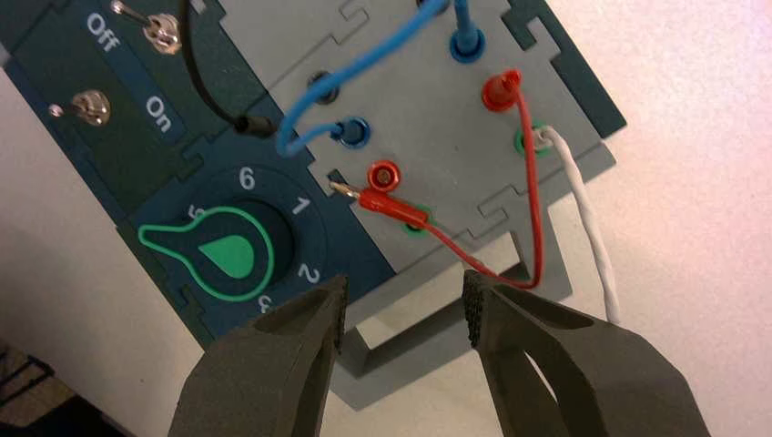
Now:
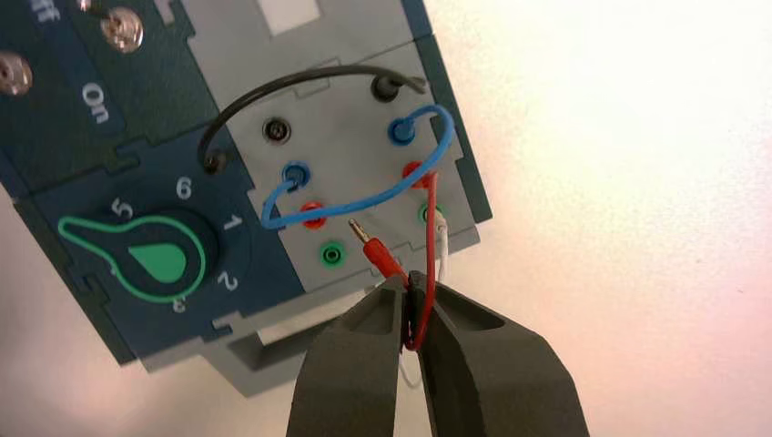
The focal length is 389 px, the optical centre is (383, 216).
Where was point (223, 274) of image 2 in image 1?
[303, 267]
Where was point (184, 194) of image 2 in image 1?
[248, 185]
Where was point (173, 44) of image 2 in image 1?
[208, 30]
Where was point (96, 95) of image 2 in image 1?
[157, 105]
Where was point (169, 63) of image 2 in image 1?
[209, 51]
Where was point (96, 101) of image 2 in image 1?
[159, 111]
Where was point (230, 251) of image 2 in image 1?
[305, 239]
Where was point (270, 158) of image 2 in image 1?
[323, 121]
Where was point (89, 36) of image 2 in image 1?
[142, 50]
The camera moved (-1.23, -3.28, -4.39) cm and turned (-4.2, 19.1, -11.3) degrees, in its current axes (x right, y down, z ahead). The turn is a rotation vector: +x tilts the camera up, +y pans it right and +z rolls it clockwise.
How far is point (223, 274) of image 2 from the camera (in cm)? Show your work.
In image 1: (303, 267)
Lens distortion: small
Corrected for the turn = (303, 267) rotated by (4.2, -19.1, 11.3) degrees = (146, 210)
Parallax in x = 146 - 223 = -77 px
Pixels from centre = 146 - 383 = -237 px
Depth = (focal length * move right - pixels from centre * move ahead) / parallax = (389 * (-1.23) - (-237) * (-4.39)) / (-77) = (-478.47 - 1040.43) / (-77) = -1518.9 / (-77) = 19.7 cm
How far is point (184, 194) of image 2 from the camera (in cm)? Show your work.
In image 1: (248, 185)
Lens distortion: small
Corrected for the turn = (248, 185) rotated by (4.2, -19.1, 11.3) degrees = (89, 101)
Parallax in x = 89 - 184 = -95 px
Pixels from centre = 89 - 383 = -294 px
Depth = (focal length * move right - pixels from centre * move ahead) / parallax = (389 * (-1.23) - (-294) * (-4.39)) / (-95) = (-478.47 - 1290.66) / (-95) = -1769.13 / (-95) = 18.6 cm
